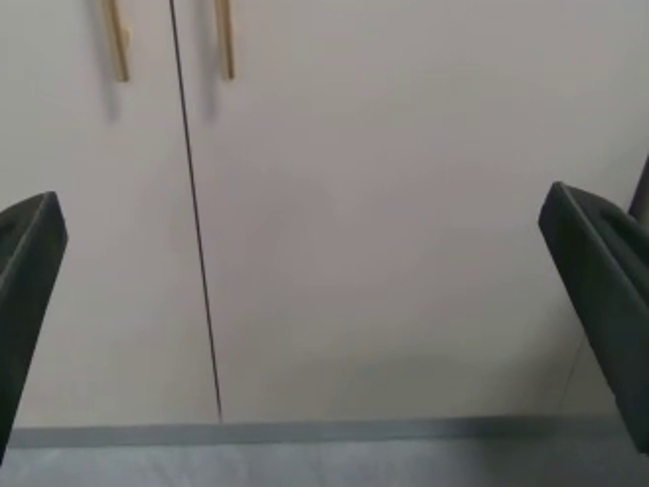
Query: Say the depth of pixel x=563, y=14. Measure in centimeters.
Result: Around 50.0 centimeters.
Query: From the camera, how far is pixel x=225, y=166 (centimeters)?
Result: I'd say 54.8 centimeters.
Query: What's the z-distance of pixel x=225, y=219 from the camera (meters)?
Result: Roughly 0.581 meters from the viewpoint.
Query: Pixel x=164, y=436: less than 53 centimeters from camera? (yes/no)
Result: no
